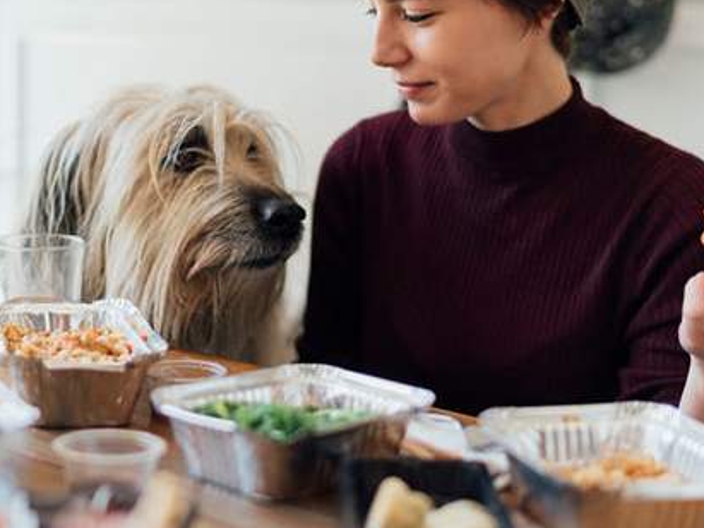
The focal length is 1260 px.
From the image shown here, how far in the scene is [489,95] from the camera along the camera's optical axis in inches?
67.9

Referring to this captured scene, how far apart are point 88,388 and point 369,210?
810mm

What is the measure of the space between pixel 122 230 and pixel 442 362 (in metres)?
0.52

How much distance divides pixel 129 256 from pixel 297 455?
0.85 meters

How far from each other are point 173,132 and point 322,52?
159 cm

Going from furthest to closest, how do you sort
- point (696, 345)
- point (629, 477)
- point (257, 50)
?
point (257, 50), point (696, 345), point (629, 477)

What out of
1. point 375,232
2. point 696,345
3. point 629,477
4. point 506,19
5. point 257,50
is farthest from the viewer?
point 257,50

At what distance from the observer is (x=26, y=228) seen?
2.00 meters

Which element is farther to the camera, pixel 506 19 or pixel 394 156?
pixel 394 156

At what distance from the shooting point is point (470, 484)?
109 centimetres

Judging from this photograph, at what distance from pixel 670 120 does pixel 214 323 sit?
1.67m

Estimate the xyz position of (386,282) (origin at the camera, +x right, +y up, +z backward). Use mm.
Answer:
(52, -27, -1939)

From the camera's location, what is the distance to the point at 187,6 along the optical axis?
12.0ft

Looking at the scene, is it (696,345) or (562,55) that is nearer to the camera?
(696,345)

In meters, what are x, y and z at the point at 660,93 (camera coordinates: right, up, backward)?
(0.76, 0.42, -3.20)

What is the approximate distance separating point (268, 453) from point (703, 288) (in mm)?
473

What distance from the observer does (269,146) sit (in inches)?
84.2

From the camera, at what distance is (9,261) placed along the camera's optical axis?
1.54 meters

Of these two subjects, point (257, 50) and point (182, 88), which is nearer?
point (182, 88)

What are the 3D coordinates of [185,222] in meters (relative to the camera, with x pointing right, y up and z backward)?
(-0.25, 0.06, -1.91)

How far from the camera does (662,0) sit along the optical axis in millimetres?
3018

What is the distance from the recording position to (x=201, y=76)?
3.71 m

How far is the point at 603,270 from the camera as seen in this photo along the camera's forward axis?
174cm
